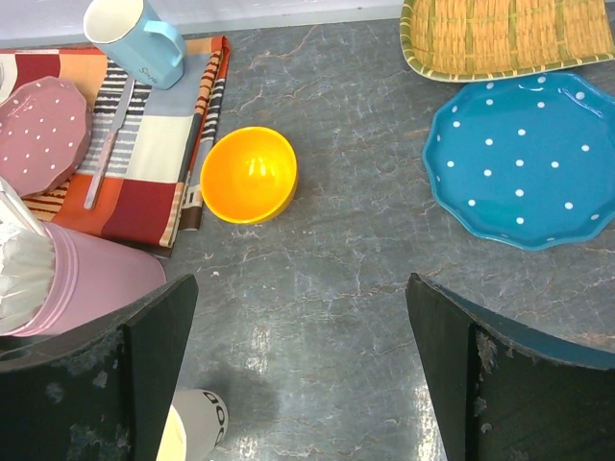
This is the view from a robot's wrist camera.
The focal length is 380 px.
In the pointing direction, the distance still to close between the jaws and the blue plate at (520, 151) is 234 mm.
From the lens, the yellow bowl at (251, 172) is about 444 mm away.
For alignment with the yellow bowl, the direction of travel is left.
